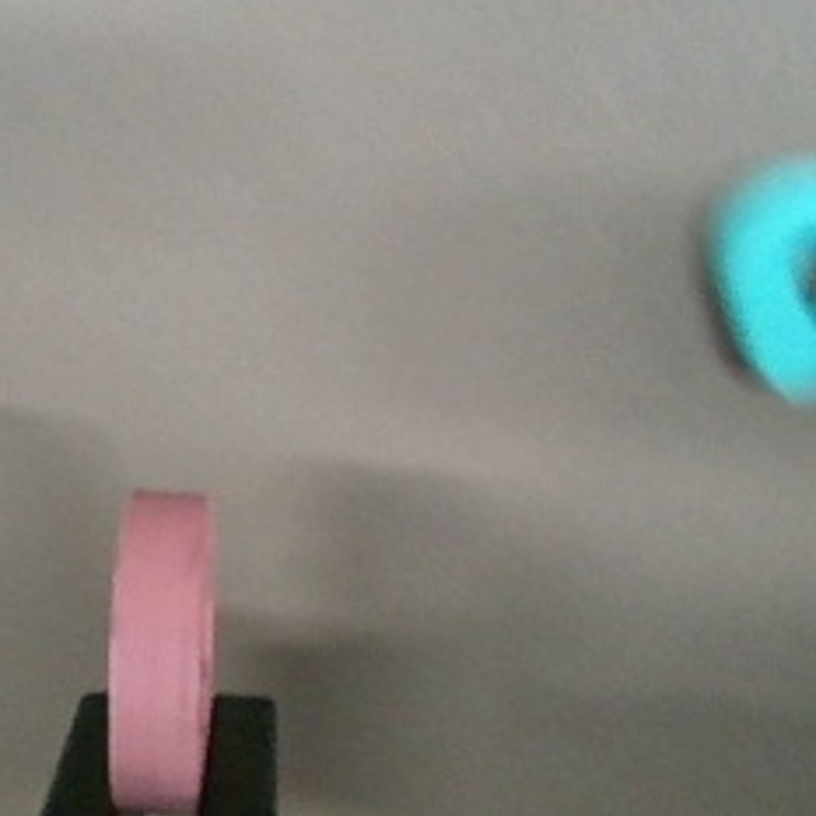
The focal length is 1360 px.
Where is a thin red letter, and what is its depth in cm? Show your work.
Position in the image: (162, 653)
Endpoints: (161, 492), (161, 814)
Size in the image = 814 - 492 = 322 px
True size ≈ 3.2 cm
Depth = focal length · true size / size in the image = 1360 · 3.2 / 322 = 13.5 cm
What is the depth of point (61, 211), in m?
0.170
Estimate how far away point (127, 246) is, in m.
0.171
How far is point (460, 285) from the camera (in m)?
0.170
